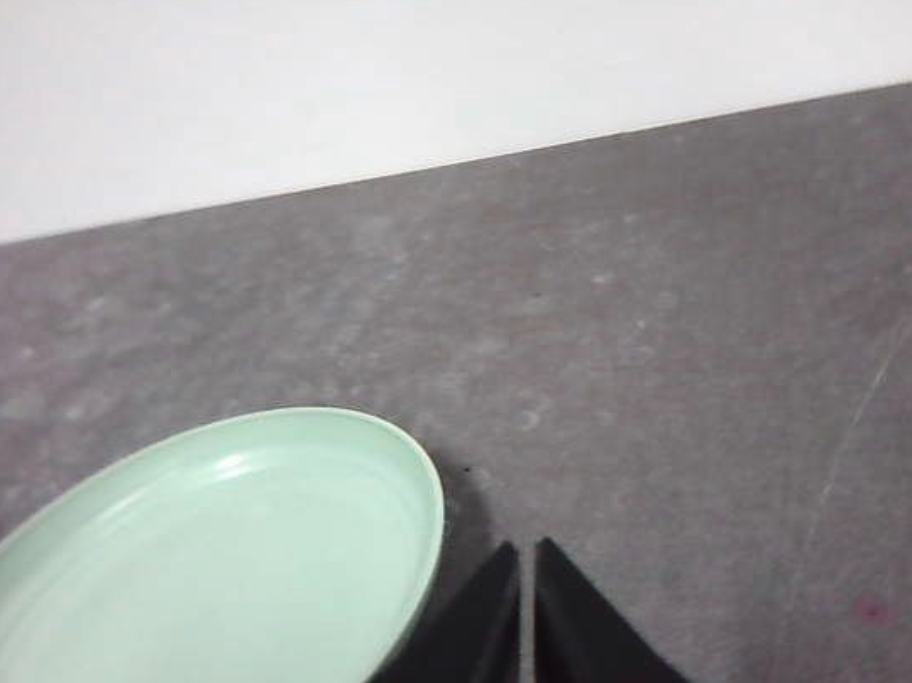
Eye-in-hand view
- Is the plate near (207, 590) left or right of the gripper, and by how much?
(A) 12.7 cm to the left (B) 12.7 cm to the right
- A
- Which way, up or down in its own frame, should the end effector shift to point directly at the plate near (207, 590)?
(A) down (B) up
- A
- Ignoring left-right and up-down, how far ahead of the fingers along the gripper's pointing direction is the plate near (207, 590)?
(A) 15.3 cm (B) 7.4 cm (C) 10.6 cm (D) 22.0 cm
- A
